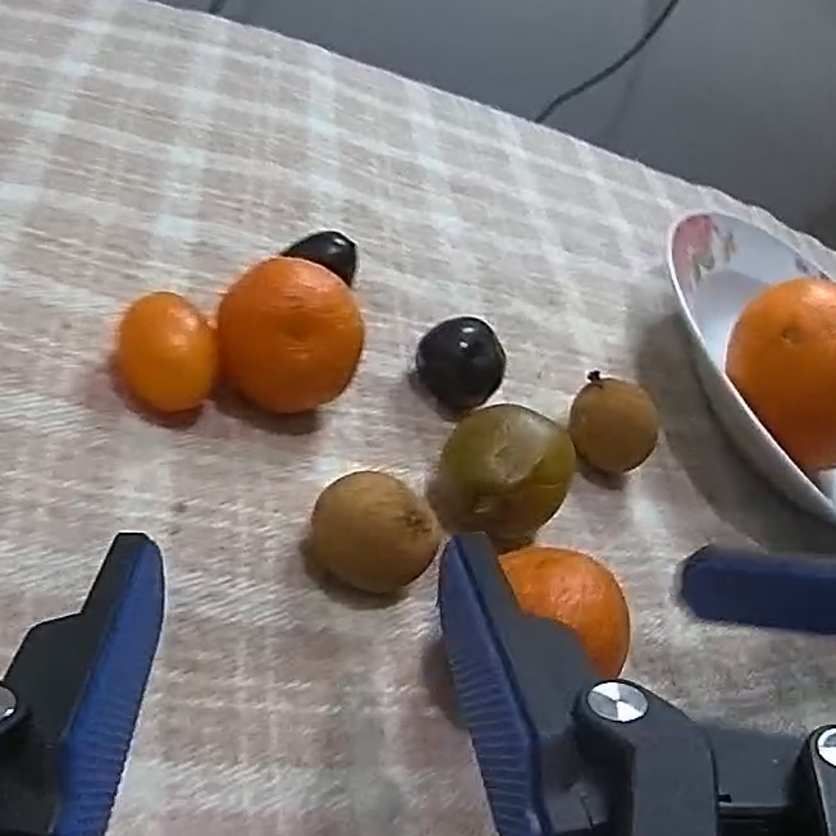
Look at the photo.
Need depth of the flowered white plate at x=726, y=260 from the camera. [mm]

~307 millimeters

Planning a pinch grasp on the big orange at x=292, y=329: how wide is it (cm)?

~3.5 centimeters

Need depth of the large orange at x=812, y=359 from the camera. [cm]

~20.9 centimeters

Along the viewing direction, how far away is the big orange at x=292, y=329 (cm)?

~18.1 centimeters

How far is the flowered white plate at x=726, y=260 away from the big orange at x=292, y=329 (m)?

~0.229 meters

